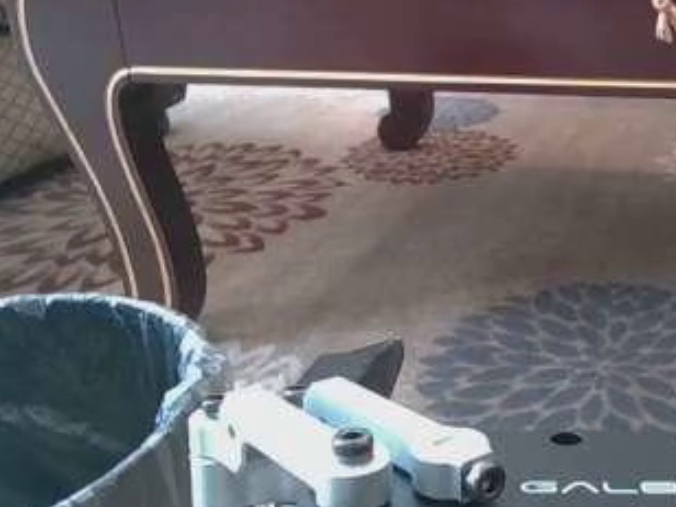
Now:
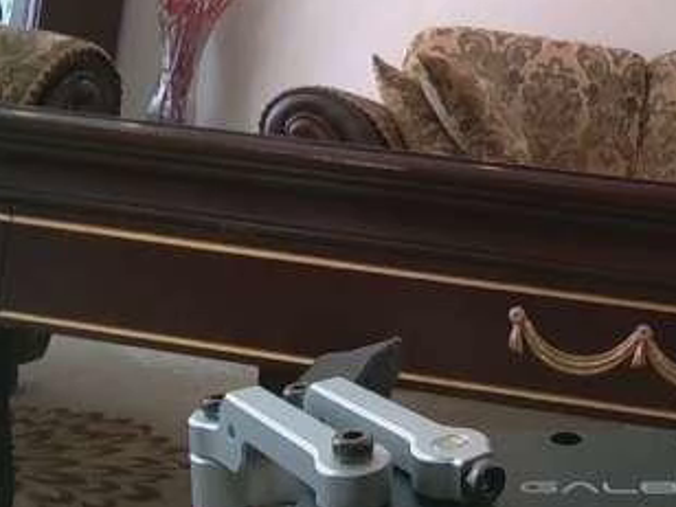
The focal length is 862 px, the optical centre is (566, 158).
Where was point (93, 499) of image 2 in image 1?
[267, 222]
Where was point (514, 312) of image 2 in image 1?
out of view
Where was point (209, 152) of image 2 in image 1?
out of view
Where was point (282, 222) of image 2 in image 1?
out of view
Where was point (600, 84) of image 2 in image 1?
out of view
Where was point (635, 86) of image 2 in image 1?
out of view
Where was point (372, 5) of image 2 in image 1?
out of view
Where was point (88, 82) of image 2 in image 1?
out of view
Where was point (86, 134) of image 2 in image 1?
out of view
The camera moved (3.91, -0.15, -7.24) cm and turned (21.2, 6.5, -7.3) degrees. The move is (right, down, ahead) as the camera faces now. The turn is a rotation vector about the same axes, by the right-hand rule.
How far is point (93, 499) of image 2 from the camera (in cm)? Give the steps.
In image 1: (267, 222)
Lens distortion: too large to triangulate
Estimated depth ≈ 115.2 cm
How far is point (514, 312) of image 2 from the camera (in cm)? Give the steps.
In image 1: out of view, so can't triangulate
Estimated depth ≈ 75.7 cm
